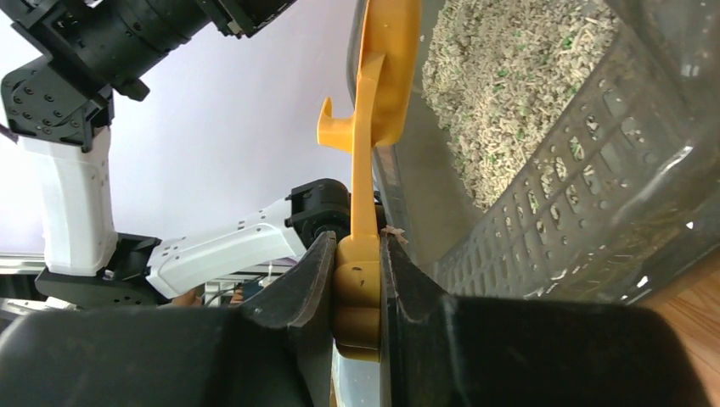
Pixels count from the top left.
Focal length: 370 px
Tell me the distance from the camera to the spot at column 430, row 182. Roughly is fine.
35 cm.

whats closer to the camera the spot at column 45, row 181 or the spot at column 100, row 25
The spot at column 100, row 25.

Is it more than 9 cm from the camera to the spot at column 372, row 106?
Yes.

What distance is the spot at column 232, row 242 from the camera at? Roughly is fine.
43 cm.

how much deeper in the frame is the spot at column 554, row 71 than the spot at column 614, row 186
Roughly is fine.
11 cm.

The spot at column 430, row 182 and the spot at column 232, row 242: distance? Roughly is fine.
24 cm.

